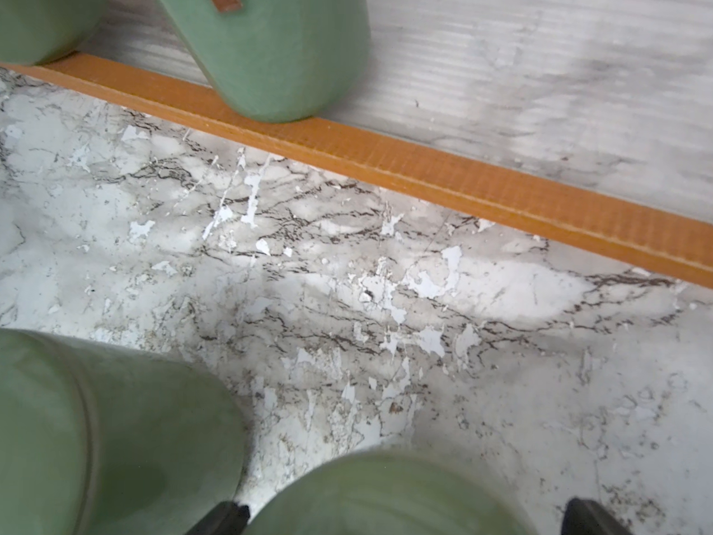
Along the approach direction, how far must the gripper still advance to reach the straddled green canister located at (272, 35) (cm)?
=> ~9.3 cm
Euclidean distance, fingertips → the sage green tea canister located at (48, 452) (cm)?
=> ~8.7 cm
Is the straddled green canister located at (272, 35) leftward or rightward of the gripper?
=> left
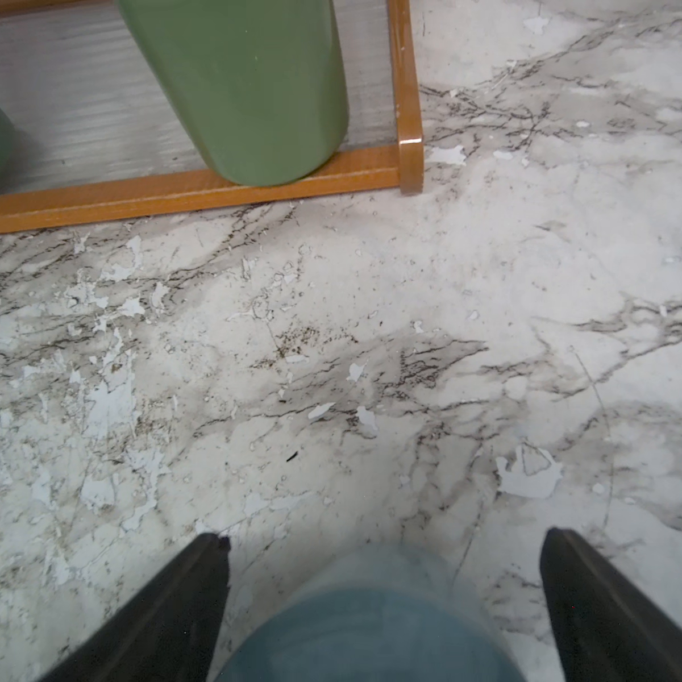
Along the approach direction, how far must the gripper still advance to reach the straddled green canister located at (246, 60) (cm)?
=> ~9.3 cm
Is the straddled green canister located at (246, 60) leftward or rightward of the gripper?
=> left
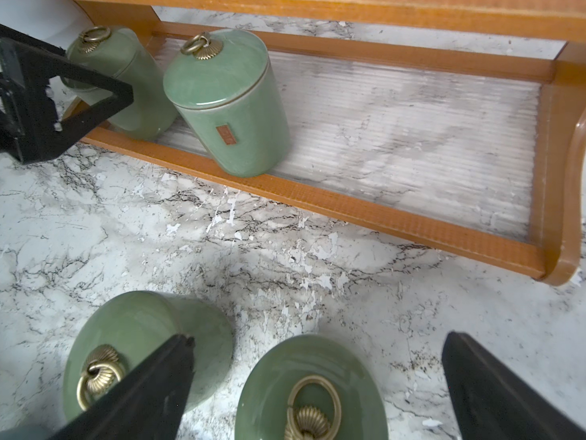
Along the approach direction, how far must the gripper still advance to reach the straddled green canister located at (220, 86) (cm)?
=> ~12.8 cm
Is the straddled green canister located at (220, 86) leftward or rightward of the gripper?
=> left
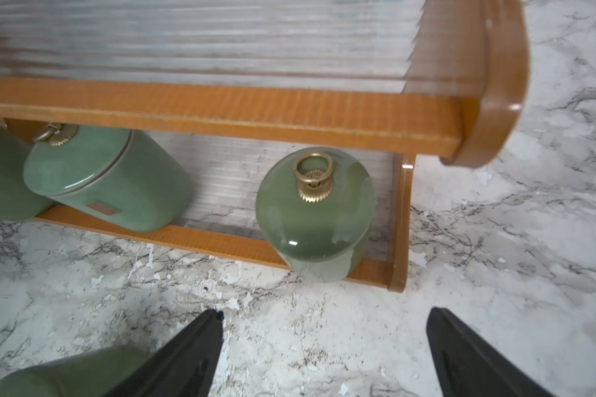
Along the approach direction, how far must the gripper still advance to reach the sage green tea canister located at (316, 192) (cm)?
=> ~5.3 cm
